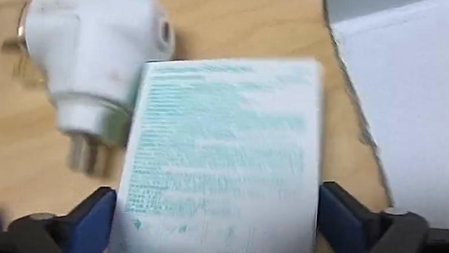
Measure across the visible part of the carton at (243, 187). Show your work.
Physical size: about 5.7 cm
Endpoints: (120, 185), (319, 189)
Size in the image = sqrt((319 - 120)^2 + (189 - 185)^2) = 199 px
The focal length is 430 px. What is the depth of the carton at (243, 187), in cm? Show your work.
Depth = focal length * physical size / size in the image = 430 * 5.7 / 199 = 12.3 cm
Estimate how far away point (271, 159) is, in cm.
12.2
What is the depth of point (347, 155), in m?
0.168
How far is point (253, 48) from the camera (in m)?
0.206
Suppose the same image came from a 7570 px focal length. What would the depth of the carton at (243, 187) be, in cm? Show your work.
Depth = focal length * physical size / size in the image = 7570 * 5.7 / 199 = 216.8 cm
